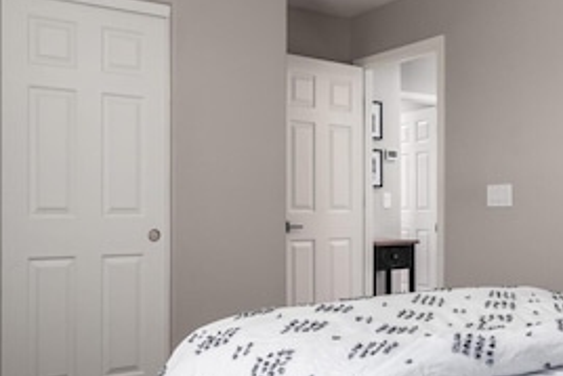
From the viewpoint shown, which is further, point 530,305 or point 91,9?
point 91,9

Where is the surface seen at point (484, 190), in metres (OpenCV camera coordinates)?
(1.19, 0.01, 3.55)

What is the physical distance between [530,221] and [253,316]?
2.06 metres

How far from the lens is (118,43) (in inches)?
129

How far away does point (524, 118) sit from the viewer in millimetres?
3333

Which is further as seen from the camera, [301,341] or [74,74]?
[74,74]

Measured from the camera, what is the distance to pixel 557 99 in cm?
316

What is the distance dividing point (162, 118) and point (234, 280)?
3.10 ft

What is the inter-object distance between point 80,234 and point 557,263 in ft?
7.85

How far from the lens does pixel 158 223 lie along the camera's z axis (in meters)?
3.33

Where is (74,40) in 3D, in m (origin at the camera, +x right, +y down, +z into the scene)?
(-0.98, -0.70, 3.17)

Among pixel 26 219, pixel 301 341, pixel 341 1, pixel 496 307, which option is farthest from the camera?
pixel 341 1

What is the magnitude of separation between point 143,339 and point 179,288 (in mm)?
304

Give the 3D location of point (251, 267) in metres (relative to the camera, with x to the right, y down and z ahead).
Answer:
(-0.16, 0.45, 3.54)

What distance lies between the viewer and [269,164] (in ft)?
11.8

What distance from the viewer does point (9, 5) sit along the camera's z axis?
120 inches

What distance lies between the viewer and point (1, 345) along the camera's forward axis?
299 cm

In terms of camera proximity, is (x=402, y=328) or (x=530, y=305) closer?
(x=402, y=328)

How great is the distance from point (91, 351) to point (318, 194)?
1.77 m

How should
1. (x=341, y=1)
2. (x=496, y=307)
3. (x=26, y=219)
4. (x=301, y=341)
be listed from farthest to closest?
1. (x=341, y=1)
2. (x=26, y=219)
3. (x=496, y=307)
4. (x=301, y=341)

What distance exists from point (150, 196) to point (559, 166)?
6.96ft

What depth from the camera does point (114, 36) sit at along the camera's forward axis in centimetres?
326

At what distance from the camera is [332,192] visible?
170 inches
